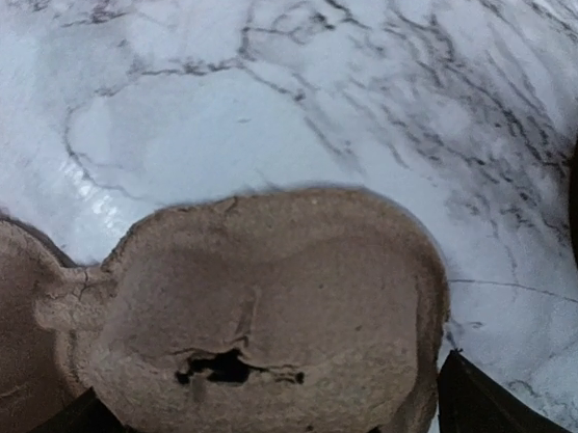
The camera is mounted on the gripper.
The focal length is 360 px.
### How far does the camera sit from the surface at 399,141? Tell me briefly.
The depth is 9.4 cm.

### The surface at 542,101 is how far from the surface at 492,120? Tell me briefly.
2.3 cm

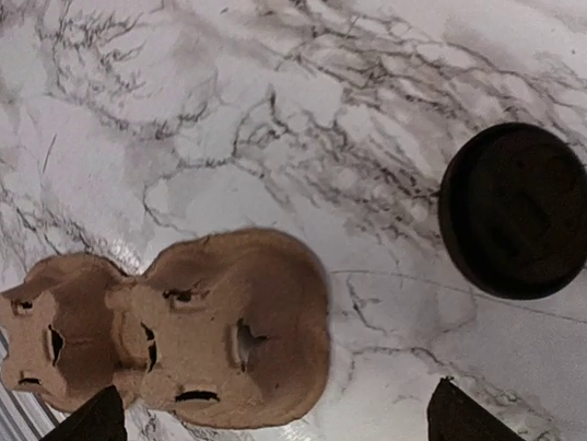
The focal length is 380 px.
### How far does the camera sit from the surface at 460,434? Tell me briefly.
The depth is 7.6 cm.

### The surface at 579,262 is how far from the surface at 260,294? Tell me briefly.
15.5 cm

